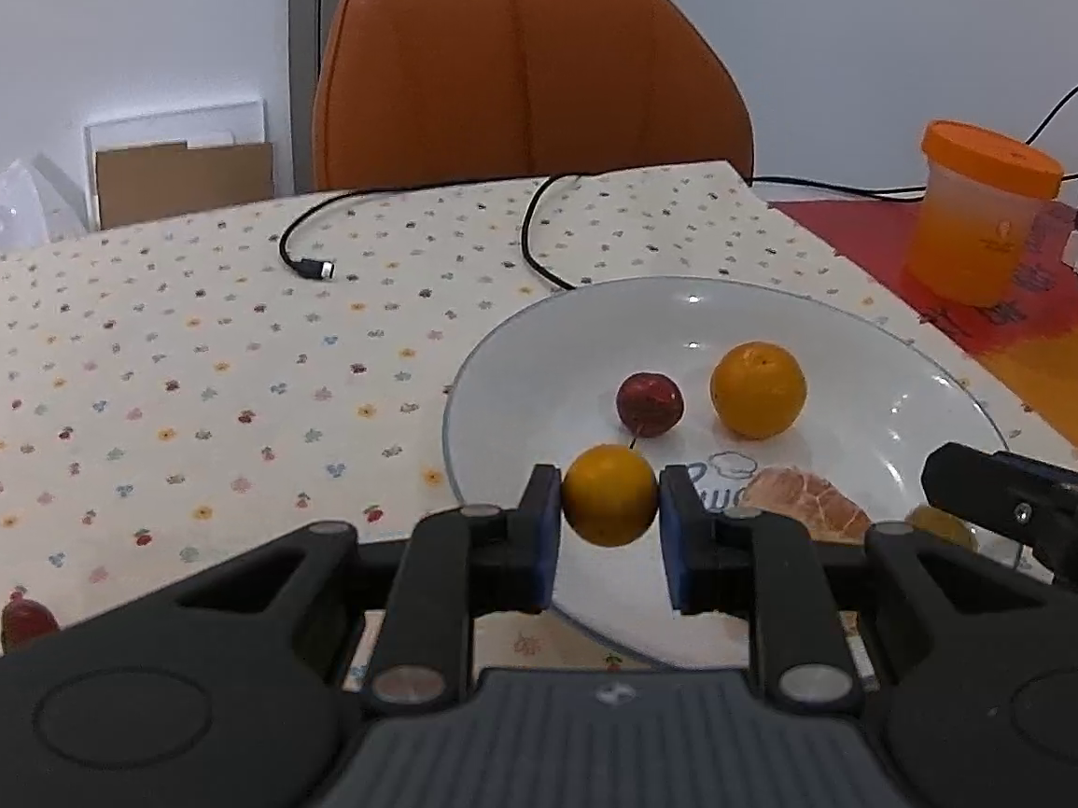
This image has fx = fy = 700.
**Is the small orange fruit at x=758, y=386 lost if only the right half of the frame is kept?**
No

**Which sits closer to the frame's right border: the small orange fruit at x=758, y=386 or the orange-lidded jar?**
The orange-lidded jar

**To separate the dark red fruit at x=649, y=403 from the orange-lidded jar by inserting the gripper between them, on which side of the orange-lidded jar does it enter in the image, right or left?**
Left

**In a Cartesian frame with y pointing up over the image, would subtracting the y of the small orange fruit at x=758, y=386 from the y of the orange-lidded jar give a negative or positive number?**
Positive

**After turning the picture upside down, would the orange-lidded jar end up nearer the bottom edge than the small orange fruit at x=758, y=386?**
Yes

